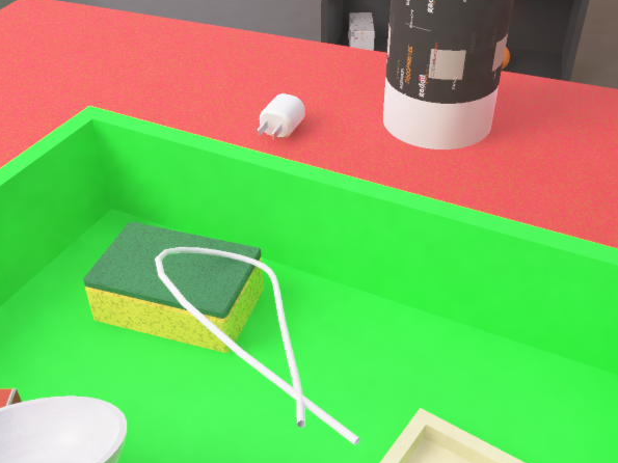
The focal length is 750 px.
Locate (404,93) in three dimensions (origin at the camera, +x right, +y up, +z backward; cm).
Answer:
(7.2, 10.4, -57.0)

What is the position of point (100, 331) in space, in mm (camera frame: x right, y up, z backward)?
(-122, -58, -431)

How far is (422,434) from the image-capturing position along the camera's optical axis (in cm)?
36.4

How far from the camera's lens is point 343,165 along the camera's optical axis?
1.865 ft

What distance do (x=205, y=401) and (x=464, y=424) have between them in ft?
0.44

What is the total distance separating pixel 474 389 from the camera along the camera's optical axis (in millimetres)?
397

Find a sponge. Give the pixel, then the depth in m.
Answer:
(197, 276), 0.417 m

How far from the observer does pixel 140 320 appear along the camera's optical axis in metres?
0.42

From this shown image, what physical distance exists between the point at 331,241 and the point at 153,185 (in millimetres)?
129

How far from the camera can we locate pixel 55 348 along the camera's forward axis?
0.42 meters

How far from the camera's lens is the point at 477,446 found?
0.35 meters

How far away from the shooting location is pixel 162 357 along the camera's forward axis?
16.34 inches

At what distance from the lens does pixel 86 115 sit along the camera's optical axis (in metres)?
0.48

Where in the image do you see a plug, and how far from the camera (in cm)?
(281, 116), 58.3 cm
